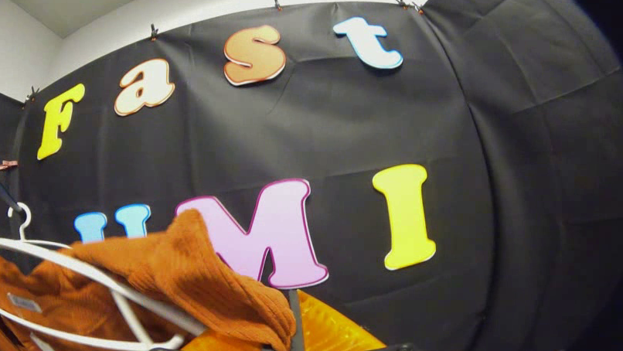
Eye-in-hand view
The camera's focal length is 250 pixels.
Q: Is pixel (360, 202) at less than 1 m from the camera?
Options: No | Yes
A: Yes
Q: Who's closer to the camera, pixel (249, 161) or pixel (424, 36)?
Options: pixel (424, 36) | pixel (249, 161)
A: pixel (249, 161)
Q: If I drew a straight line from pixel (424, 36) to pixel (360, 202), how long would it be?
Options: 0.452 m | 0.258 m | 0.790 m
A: 0.790 m
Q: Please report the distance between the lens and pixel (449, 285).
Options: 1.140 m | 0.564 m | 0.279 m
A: 0.564 m
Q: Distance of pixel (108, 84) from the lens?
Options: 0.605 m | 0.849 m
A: 0.605 m
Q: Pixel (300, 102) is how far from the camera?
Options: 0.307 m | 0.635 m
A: 0.635 m
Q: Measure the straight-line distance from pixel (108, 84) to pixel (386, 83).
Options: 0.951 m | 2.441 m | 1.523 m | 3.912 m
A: 0.951 m
